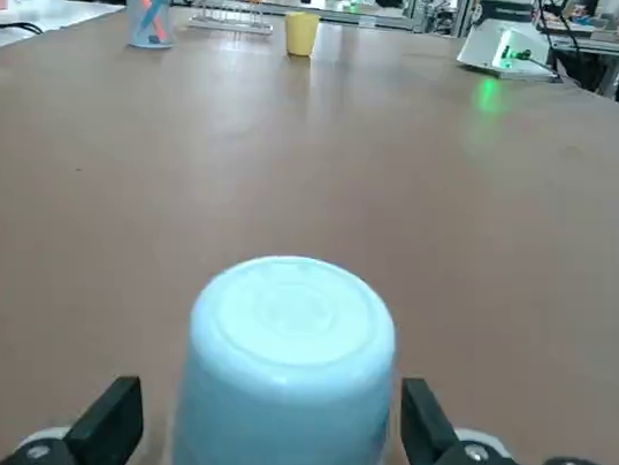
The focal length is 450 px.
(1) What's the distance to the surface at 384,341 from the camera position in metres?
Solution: Approximately 0.118 metres
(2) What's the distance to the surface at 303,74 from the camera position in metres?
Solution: Approximately 0.820 metres
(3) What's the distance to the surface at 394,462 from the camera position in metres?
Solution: Approximately 0.176 metres
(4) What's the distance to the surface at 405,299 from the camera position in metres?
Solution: Approximately 0.270 metres
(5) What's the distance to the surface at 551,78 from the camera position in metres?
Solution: Approximately 1.085 metres
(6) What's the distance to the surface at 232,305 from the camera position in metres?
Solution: Approximately 0.118 metres
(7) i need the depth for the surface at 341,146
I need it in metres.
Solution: Approximately 0.495 metres
